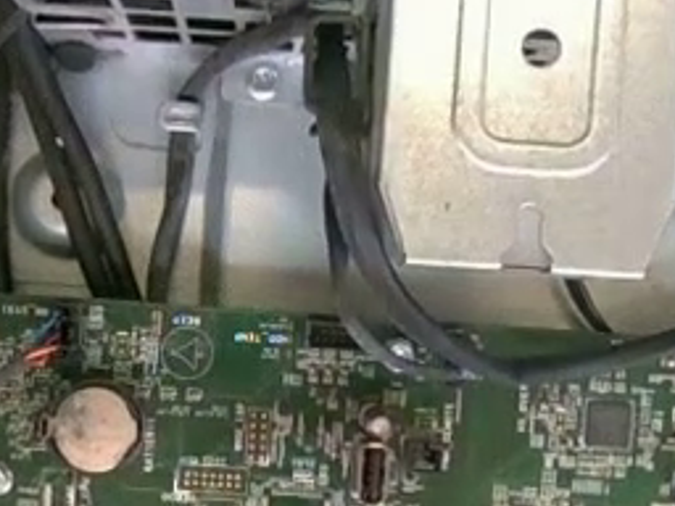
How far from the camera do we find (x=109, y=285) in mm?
256

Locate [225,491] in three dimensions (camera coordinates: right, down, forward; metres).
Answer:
(-0.027, 0.057, 0.246)

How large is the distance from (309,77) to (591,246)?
61 millimetres

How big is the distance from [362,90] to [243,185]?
8.0 cm

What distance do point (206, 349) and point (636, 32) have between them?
0.400 ft

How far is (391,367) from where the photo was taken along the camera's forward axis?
24.8 cm

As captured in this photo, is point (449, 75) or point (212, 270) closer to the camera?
point (449, 75)

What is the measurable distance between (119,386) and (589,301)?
11.4cm

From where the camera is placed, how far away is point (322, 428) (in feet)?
0.815

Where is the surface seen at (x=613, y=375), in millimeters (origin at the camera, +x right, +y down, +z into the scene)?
(66, 30, 255)

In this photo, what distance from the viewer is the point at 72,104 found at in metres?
0.264

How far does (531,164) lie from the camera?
0.172 meters

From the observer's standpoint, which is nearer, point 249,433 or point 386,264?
point 386,264

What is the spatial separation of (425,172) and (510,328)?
9.3 cm

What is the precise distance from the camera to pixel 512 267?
6.73 inches

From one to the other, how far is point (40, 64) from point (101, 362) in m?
0.072

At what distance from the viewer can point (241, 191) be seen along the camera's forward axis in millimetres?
264

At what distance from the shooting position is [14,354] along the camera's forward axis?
24.4 centimetres

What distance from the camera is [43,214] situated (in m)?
0.260

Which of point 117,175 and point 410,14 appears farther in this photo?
point 117,175

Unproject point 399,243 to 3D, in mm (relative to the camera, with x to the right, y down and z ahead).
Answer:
(10, -1, 170)
